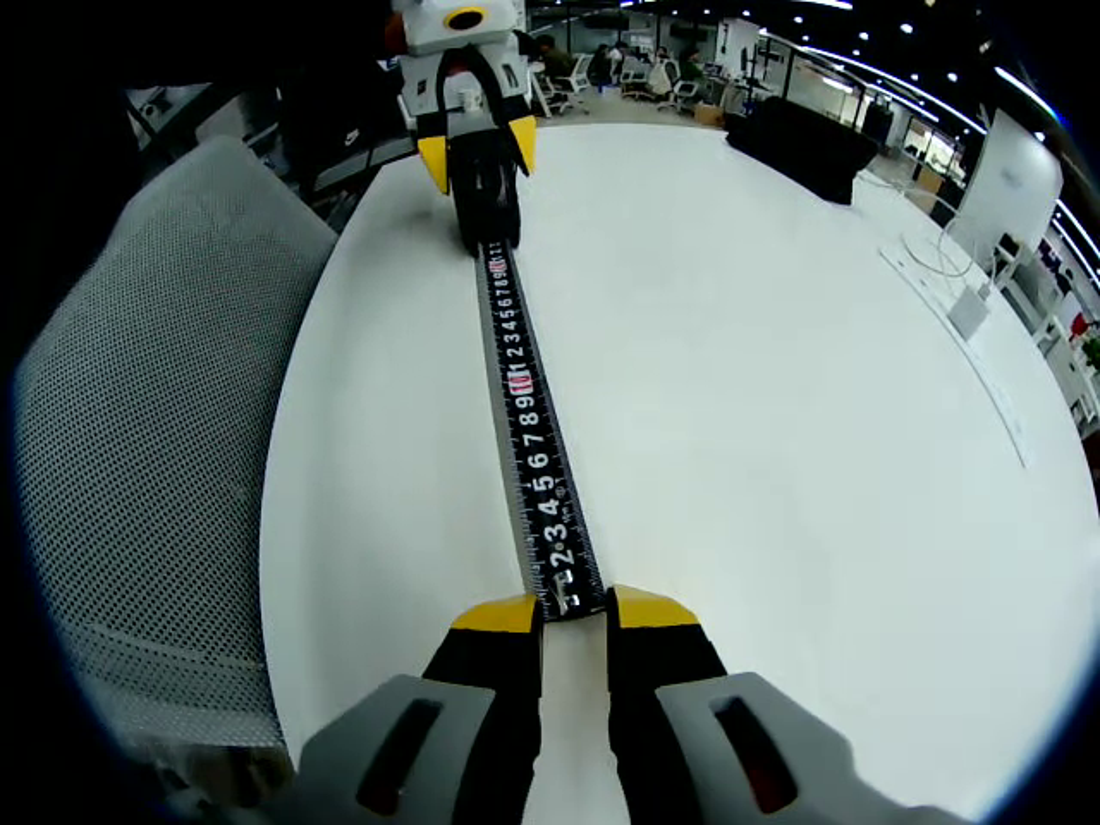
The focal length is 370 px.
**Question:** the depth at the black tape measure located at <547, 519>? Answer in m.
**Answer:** 0.133 m.

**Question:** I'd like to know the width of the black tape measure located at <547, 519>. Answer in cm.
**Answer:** 2.6 cm.

